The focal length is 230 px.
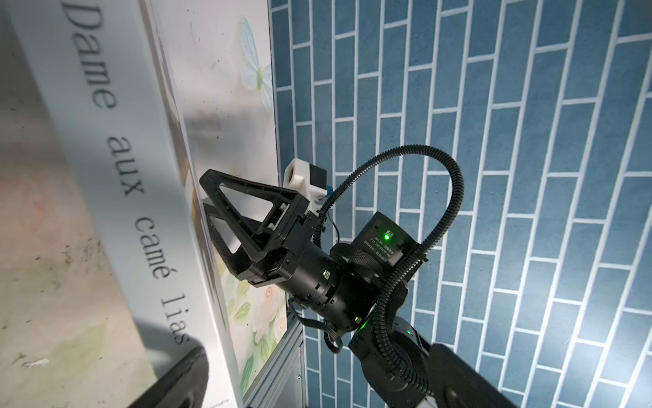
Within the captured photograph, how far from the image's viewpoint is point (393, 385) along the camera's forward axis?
7.16 inches

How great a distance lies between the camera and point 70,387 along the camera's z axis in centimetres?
16.0

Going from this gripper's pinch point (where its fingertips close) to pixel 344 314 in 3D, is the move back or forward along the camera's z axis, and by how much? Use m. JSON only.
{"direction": "forward", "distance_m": 0.118}

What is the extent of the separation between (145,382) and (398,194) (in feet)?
1.368

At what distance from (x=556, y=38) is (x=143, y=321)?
51.7 centimetres

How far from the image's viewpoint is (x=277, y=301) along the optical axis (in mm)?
453

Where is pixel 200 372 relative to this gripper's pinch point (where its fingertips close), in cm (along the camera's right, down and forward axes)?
(-4.2, 0.0, -1.0)

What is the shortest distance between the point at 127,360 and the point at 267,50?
16.29 inches

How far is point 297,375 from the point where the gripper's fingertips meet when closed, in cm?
56.8

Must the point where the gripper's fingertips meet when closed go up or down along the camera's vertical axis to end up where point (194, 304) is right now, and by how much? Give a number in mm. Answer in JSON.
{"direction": "up", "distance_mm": 24}

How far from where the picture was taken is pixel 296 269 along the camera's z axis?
0.196 m

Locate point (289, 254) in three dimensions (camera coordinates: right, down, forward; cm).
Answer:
(-2.2, 2.4, 18.1)

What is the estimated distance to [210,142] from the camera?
0.880 feet

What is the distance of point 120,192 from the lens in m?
0.066

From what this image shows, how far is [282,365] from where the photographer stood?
477 mm

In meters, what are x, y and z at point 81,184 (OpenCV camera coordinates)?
(-0.064, -0.010, 0.062)

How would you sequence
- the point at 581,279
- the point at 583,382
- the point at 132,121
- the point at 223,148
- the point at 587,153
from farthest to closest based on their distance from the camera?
the point at 583,382, the point at 581,279, the point at 587,153, the point at 223,148, the point at 132,121

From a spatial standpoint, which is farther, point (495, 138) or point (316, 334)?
point (316, 334)

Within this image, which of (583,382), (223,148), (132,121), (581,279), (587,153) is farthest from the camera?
(583,382)

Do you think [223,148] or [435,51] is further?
[435,51]

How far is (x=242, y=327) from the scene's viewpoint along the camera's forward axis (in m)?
0.347

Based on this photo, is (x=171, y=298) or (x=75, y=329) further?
(x=75, y=329)

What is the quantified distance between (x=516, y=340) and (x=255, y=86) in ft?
1.961

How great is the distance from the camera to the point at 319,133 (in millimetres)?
445

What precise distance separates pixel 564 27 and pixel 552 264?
31.3 cm

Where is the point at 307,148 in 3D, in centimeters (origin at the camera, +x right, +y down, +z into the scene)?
(-2.1, -13.9, 45.9)

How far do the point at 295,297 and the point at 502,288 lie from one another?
1.291ft
